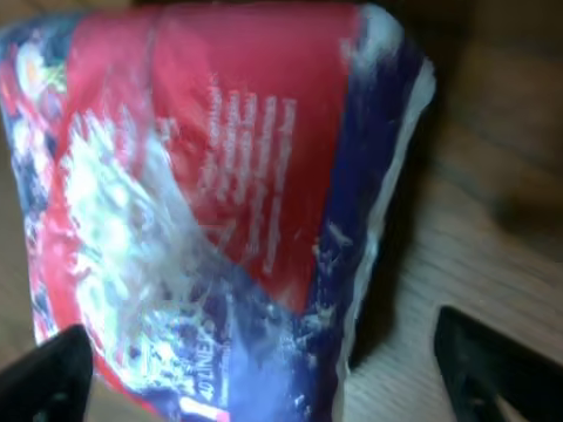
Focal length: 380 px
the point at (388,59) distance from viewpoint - 7 centimeters
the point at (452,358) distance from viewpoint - 9 centimeters
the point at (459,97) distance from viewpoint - 11 centimeters
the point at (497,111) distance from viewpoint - 11 centimeters
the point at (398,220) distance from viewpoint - 13 centimeters
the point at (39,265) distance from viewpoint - 12 centimeters
